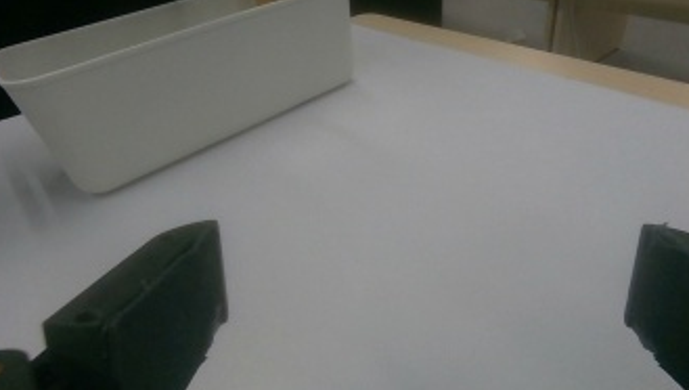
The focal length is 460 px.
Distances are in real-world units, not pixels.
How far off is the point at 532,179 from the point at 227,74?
0.246 metres

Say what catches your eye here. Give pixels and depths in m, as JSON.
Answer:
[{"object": "bin", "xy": [179, 74], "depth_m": 0.348}]

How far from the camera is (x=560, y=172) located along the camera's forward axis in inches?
11.82

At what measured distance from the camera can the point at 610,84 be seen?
0.430 meters

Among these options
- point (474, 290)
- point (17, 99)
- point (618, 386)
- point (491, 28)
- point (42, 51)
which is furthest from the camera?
point (491, 28)

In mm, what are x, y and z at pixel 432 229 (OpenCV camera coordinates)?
(54, 21, 275)

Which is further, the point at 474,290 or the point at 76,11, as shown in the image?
the point at 76,11

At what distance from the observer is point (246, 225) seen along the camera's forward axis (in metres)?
0.304

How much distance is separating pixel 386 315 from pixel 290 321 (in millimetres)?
50

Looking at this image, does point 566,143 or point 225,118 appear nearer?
point 566,143

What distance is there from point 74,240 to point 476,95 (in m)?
0.335

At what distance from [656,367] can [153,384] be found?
0.674 feet

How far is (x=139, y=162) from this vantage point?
0.358 meters

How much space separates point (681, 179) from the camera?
27.6 centimetres

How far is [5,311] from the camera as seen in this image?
274mm

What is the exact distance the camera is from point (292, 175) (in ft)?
1.130

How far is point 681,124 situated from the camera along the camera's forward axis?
0.325m

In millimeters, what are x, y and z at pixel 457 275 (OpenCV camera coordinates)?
(62, 44, 243)
